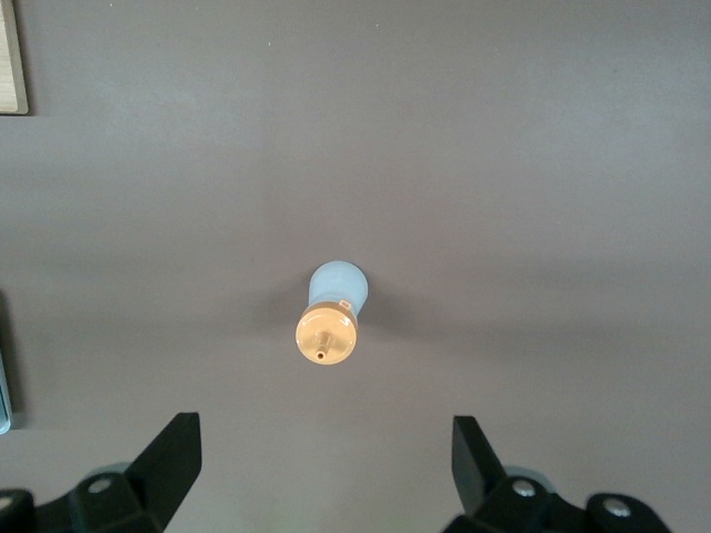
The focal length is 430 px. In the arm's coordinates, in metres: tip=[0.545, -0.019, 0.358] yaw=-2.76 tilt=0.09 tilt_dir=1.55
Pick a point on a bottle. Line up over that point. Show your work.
Bottle: at (331, 310)
Spot straight below the gripper: (356, 258)
Offset right in the picture ≈ -0.017 m
Offset up in the picture ≈ -0.015 m
Picture right, in the arm's axes = (cos(yaw), sin(yaw)) = (cos(-2.76), sin(-2.76)) = (-0.928, -0.372)
Picture up, in the arm's axes = (-sin(yaw), cos(yaw)) = (0.372, -0.928)
Move = offset right * picture right + offset up * picture up = -0.017 * (-0.928, -0.372) + (-0.015) * (0.372, -0.928) = (0.010, 0.020) m
Goal = tip + move = (0.545, -0.019) + (0.010, 0.020) = (0.555, 0.001) m
Length of the move = sqrt(0.010^2 + 0.020^2) = 0.022 m
Lined up already (within 0.02 m)? 0.022 >= 0.02, so no
